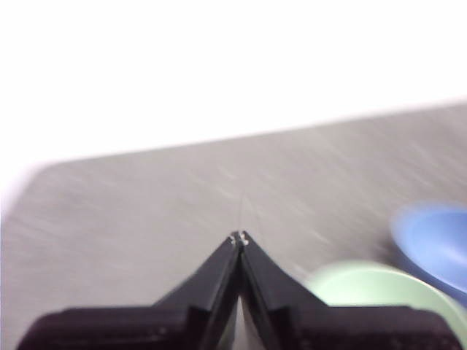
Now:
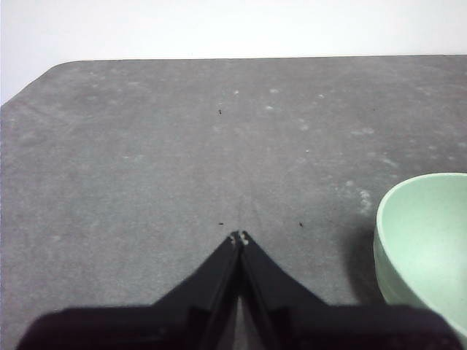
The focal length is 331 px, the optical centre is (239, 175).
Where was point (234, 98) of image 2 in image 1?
[200, 186]
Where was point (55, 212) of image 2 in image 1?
hidden
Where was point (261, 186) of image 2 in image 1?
hidden
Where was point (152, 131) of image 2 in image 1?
[135, 233]
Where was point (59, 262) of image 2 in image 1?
out of view
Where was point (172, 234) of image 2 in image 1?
hidden
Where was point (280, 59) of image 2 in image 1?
[236, 137]
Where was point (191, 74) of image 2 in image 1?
[161, 164]
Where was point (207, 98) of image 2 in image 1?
[177, 189]
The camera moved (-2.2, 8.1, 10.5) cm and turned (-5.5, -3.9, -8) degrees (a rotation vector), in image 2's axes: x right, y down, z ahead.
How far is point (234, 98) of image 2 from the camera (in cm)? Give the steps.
Match in image 1: (200, 186)
Lens distortion: small
Corrected for the turn = (200, 186) rotated by (5.5, 3.9, 8) degrees = (224, 150)
Disparity in y = 150 - 98 = 52 px
Pixels from centre = 150 - 175 = -25 px
Depth = (focal length * move down - pixels from centre * move ahead) / disparity = (331 * 8.1 - (-25) * 10.5) / 52 = (2681.1 - (-262.5)) / 52 = 2943.6 / 52 = 56.6 cm
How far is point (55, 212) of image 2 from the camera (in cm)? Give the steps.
Match in image 1: hidden, so can't triangulate
Depth by eye: about 32.5 cm
